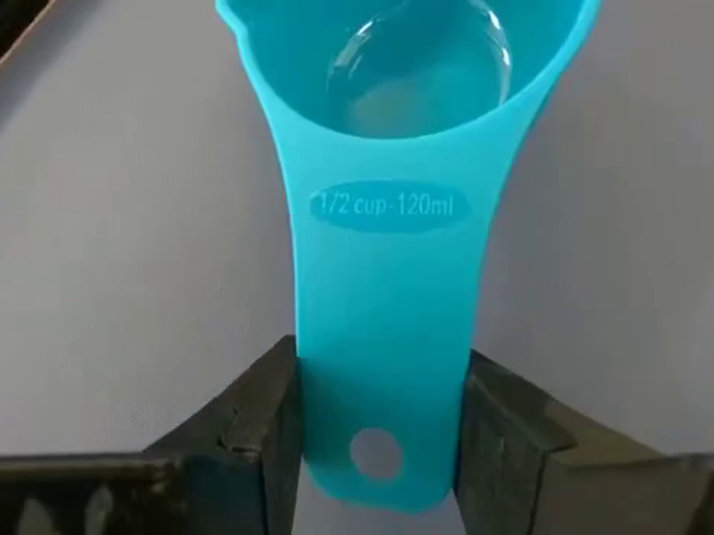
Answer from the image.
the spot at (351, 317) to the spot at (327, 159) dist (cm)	2.7
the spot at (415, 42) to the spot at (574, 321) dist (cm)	7.8
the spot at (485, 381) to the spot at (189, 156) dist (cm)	10.1
